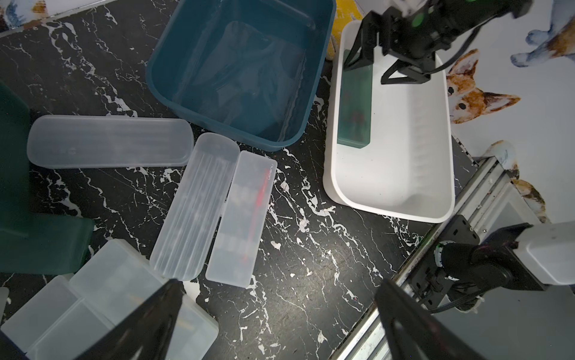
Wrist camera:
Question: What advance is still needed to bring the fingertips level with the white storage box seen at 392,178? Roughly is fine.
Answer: Along the tool axis, the white storage box seen at 392,178 sits beyond the tool tip by 0.31 m.

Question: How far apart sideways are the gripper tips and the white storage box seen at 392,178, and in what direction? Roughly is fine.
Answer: The lateral move that lines the hand up with the white storage box seen at 392,178 is 0.23 m to the right.

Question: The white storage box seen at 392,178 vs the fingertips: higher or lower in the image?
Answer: The white storage box seen at 392,178 is higher in the image.

